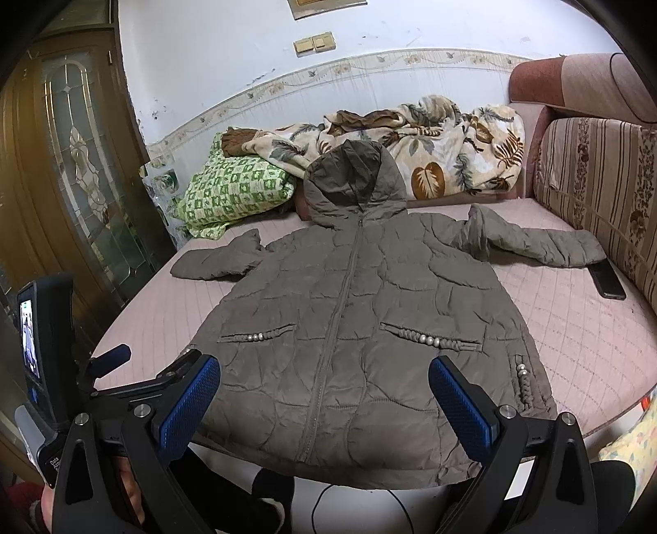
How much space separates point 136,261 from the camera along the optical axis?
3.416 feet

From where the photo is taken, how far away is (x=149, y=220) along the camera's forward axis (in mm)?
1078

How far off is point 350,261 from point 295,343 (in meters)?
0.216

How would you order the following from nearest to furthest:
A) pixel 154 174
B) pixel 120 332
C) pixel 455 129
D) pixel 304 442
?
pixel 304 442 < pixel 120 332 < pixel 455 129 < pixel 154 174

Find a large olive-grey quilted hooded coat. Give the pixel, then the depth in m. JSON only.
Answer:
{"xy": [357, 329], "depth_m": 0.340}

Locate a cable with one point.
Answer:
[314,509]

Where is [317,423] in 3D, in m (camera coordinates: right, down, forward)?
(-0.007, 0.151, 0.243)

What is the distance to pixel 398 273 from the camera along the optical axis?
0.430 meters

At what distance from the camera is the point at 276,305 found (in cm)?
42.3

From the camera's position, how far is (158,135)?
101.5 centimetres

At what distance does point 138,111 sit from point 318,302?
155.5cm

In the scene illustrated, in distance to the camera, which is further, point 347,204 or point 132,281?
point 132,281

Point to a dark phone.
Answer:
(608, 279)

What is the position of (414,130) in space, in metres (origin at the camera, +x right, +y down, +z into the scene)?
(0.316, -0.537, 0.735)

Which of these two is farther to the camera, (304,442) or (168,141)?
(168,141)

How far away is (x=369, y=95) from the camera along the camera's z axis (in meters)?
0.837

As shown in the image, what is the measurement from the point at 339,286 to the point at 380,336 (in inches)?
5.42

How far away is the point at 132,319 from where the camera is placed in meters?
0.591

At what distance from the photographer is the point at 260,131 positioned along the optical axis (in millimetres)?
867

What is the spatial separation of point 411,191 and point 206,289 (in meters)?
0.671
